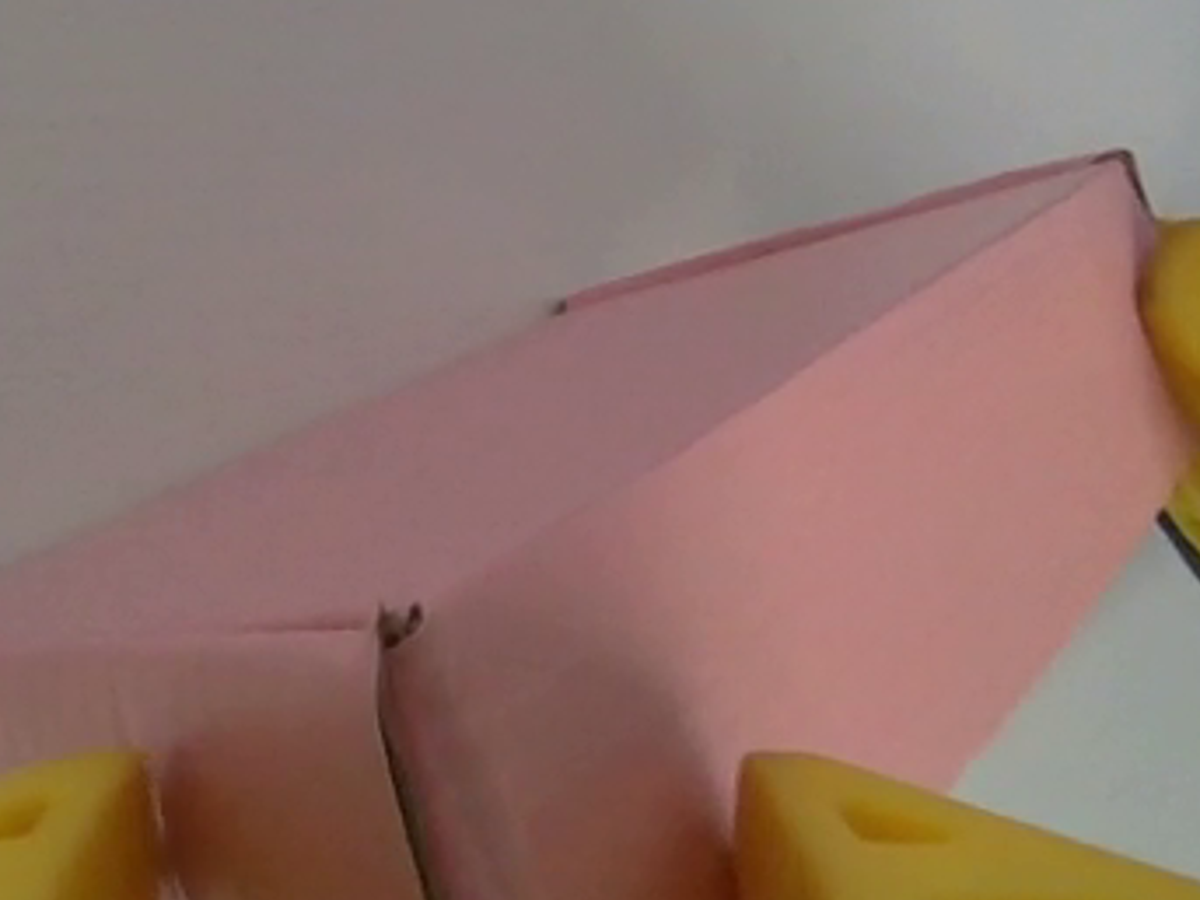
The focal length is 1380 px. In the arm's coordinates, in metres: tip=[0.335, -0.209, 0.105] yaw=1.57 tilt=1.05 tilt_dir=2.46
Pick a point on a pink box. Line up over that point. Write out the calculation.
Pink box: pixel (449, 660)
Where the gripper would land: (471, 821)
Error right in the image ≈ -0.014 m
Error up in the image ≈ 0.010 m
Image right, in the arm's axes = (cos(yaw), sin(yaw)) = (cos(1.57), sin(1.57)) = (0.001, 1.000)
Image up, in the arm's axes = (-sin(yaw), cos(yaw)) = (-1.000, 0.001)
Move = error right × image right + error up × image up = -0.014 × (0.001, 1.000) + 0.010 × (-1.000, 0.001) = (-0.010, -0.014) m
Target = tip + move = (0.335, -0.209) + (-0.010, -0.014) = (0.325, -0.223) m
Length of the move = √((-0.010)² + (-0.014)²) = 0.017 m
Lined up before moving (within 0.02 m)? 0.017 < 0.02, so yes
